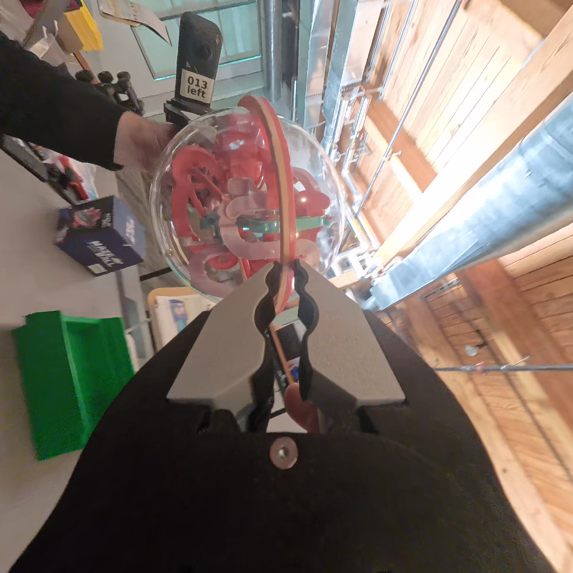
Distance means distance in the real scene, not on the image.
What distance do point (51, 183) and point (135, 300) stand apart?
0.488 m

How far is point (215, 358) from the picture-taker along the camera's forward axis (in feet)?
0.243

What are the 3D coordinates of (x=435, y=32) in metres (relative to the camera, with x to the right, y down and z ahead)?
(1.333, -2.275, 2.155)

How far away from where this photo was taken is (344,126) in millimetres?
3413

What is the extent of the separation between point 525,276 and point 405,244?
3.387 ft

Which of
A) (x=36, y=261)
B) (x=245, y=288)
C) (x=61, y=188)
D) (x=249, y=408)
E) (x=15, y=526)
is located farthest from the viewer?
(x=61, y=188)

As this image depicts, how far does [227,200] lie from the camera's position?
0.151 metres

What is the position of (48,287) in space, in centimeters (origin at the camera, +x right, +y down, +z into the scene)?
(-61.2, 0.3, 61.8)

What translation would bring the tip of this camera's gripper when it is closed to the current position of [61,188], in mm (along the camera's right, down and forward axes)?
(-763, -318, 663)

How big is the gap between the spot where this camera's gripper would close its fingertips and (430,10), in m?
3.381

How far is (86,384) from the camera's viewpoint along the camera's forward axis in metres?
0.628

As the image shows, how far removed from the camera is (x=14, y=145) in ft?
2.191

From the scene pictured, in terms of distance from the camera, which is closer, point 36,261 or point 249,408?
point 249,408

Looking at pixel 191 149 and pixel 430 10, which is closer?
pixel 191 149

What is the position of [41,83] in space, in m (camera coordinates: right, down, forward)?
(-0.281, -0.232, 0.276)

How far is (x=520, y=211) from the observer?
1233 mm

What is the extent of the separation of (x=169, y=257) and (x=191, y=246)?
0.022m

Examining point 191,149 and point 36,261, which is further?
point 36,261

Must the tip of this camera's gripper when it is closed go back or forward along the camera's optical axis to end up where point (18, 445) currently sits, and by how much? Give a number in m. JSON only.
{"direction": "forward", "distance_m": 0.282}

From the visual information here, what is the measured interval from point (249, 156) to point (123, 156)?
0.908 feet

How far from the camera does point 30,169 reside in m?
0.697

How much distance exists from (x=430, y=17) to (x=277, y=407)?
501.5 centimetres

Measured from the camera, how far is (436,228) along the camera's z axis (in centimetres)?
181.1

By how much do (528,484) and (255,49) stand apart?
776.1 cm

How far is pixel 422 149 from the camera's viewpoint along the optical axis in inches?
106.70

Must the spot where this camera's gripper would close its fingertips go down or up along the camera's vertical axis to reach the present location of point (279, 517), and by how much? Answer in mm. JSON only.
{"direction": "down", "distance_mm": 54}

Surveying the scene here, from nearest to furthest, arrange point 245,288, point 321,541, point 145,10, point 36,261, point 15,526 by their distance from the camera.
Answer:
point 321,541
point 245,288
point 15,526
point 36,261
point 145,10
